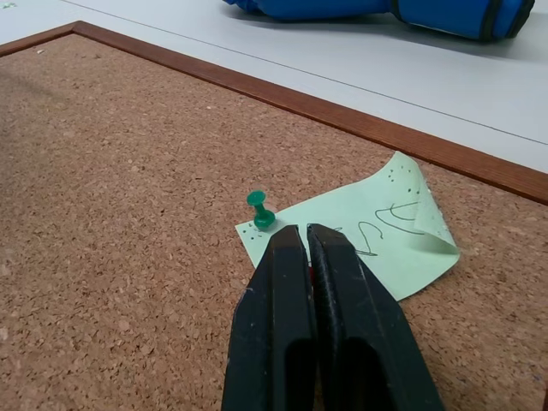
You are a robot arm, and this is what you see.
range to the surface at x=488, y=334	9.4 cm
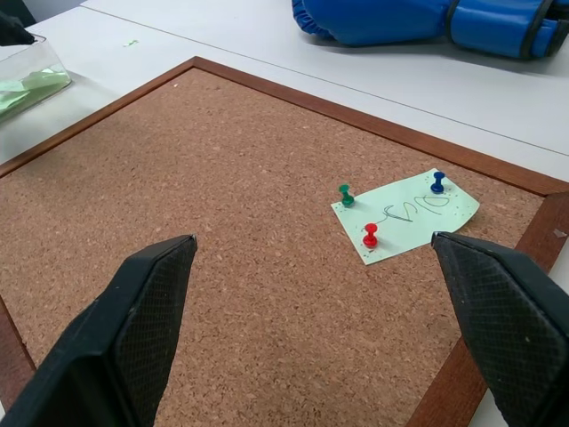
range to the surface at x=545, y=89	28.8 cm
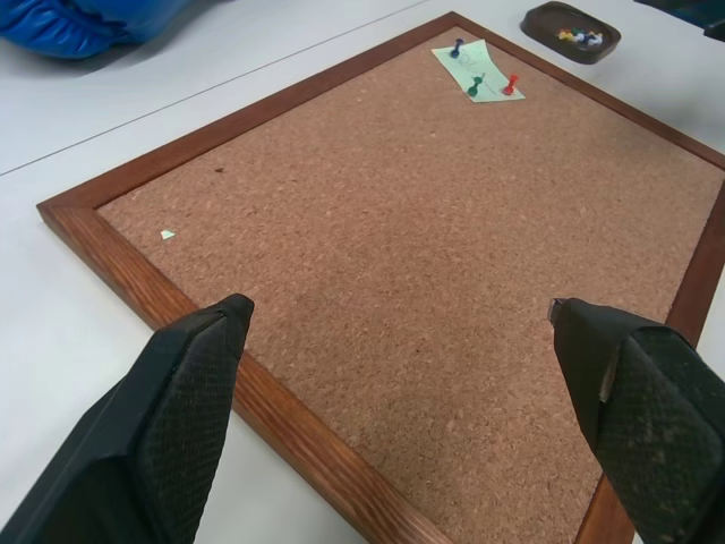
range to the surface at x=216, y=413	8.4 cm
